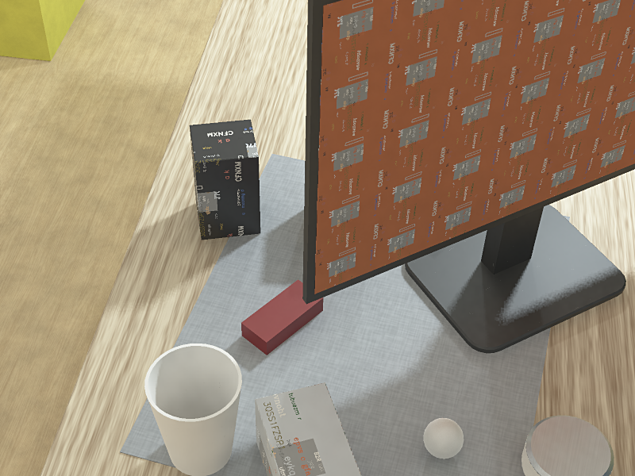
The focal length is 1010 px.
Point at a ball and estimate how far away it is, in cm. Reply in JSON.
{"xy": [443, 438], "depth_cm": 98.6}
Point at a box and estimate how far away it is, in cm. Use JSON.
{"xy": [226, 178], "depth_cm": 115.7}
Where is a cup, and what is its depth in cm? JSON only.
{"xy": [195, 395], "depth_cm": 100.4}
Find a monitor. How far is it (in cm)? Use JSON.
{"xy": [466, 152], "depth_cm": 98.2}
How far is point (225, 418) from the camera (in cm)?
92.3
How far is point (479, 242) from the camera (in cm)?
121.4
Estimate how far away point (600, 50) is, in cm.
98.5
